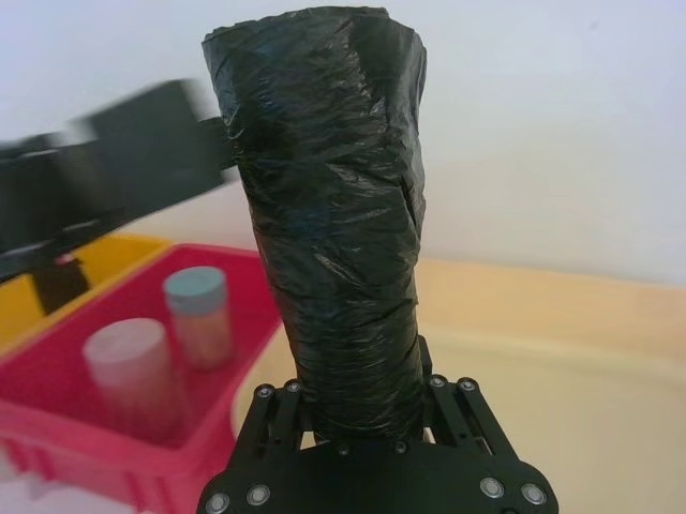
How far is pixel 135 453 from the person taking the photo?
0.225 metres

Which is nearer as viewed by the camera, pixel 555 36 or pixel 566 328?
pixel 555 36

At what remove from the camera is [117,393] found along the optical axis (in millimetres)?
282

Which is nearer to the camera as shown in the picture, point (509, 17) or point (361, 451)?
point (361, 451)

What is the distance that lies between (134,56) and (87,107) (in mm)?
98

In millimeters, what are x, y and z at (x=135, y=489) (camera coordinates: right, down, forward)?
(-126, 142, 253)

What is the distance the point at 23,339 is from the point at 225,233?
0.825ft

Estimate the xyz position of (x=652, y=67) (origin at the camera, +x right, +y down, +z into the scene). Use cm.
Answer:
(26.1, -15.9, 35.4)

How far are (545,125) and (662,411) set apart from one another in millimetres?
263

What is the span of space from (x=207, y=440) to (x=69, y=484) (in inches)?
5.24

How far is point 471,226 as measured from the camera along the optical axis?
1.461ft

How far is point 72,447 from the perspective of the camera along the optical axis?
0.231 m

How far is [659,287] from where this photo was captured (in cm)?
37.5

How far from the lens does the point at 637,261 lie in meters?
0.416

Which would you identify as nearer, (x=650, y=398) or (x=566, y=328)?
(x=650, y=398)

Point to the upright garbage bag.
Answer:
(333, 214)

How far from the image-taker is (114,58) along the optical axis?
1.550 ft

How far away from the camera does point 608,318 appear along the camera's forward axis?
0.393 metres
